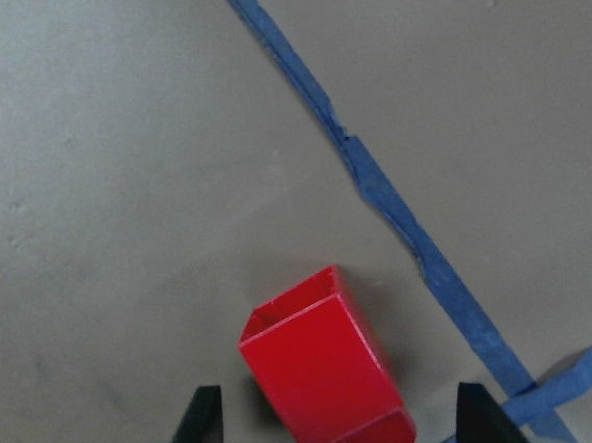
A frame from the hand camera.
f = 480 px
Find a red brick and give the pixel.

[321, 371]

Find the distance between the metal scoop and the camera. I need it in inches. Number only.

no metal scoop in view

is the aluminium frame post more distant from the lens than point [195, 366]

not in frame

